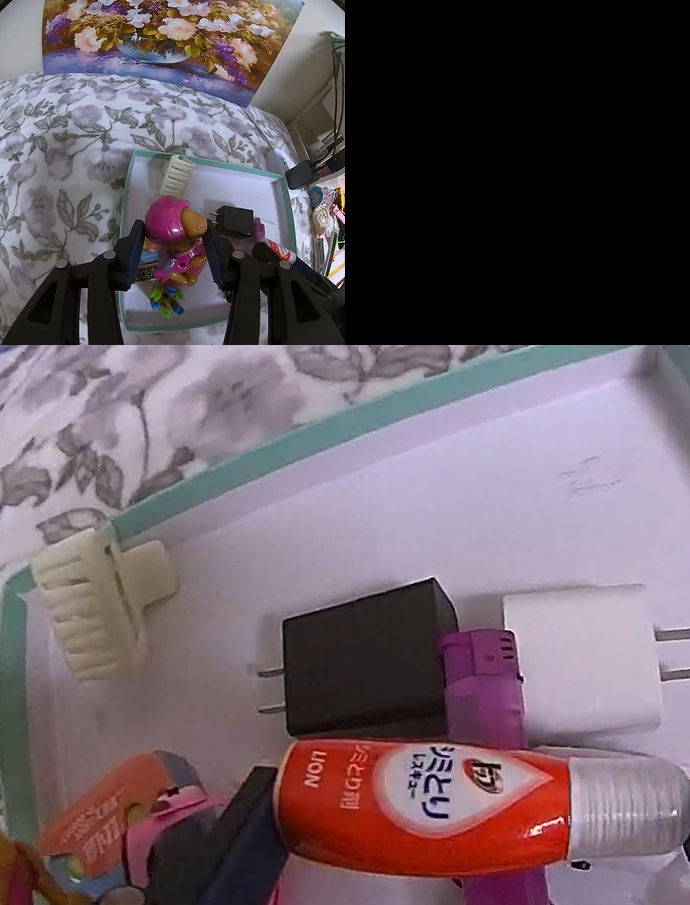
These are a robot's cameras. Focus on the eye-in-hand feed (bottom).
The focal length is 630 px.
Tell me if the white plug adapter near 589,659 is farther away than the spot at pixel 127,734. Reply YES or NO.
NO
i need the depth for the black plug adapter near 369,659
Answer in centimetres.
18.0
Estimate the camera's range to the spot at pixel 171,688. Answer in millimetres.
235
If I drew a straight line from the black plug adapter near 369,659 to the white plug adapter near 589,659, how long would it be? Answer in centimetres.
6.2
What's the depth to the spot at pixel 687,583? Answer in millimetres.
182
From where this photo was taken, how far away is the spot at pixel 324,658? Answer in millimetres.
187
